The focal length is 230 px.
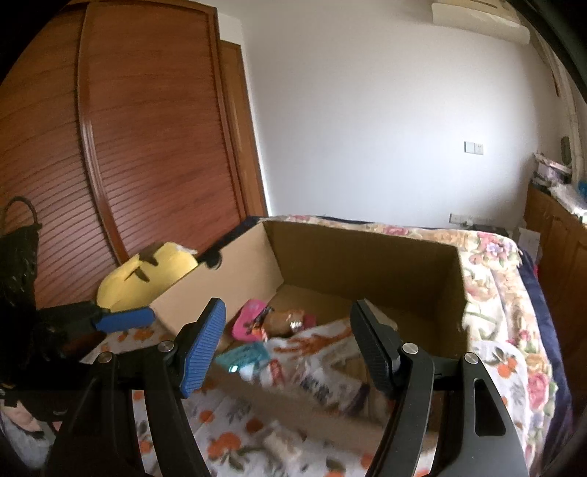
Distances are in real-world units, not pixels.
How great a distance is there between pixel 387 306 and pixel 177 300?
0.981ft

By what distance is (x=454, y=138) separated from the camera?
1224 millimetres

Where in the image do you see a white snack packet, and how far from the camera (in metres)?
[319,388], 0.192 metres

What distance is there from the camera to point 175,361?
2.64 inches

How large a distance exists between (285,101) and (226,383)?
2090mm

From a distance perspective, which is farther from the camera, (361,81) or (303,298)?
(361,81)

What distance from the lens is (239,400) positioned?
22.0 centimetres

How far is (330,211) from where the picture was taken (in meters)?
2.070

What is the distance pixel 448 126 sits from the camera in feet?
3.975

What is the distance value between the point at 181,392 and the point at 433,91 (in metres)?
1.947

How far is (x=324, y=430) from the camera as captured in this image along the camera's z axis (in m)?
0.161

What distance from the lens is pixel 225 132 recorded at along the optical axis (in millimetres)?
1005

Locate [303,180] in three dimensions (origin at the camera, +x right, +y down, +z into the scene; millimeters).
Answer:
(148, -579, 2056)

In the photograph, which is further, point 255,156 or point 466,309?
point 255,156

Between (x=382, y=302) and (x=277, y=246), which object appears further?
(x=277, y=246)

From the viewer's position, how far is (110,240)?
0.604m

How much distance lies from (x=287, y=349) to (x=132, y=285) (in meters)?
0.554

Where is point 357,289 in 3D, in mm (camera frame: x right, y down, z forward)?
(109, 73, 335)
